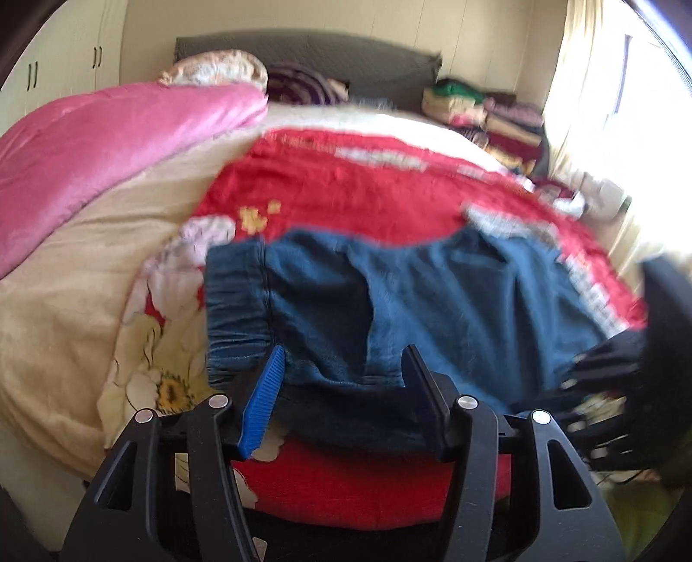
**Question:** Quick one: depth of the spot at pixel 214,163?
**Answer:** approximately 42.4 cm

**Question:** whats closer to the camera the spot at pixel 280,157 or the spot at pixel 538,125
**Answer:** the spot at pixel 280,157

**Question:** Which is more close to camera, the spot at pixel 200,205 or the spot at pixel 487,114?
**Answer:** the spot at pixel 200,205

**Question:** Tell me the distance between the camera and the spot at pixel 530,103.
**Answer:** approximately 139.1 cm

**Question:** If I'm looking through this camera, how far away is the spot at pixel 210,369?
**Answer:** approximately 11.5 cm

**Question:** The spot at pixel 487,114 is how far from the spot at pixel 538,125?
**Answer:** approximately 47.4 cm

